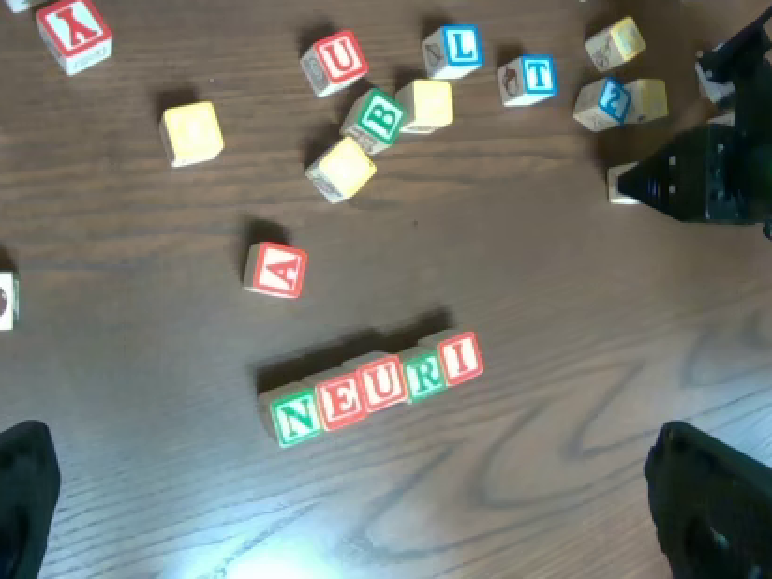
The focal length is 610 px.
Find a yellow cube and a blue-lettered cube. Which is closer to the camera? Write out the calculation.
Yellow cube: at (190, 132), depth ≈ 36.4 cm
Blue-lettered cube: at (527, 79), depth ≈ 46.0 cm
Depths: 36.4 < 46.0
Closer: yellow cube
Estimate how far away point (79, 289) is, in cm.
36.3
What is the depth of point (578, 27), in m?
0.523
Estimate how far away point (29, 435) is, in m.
0.092
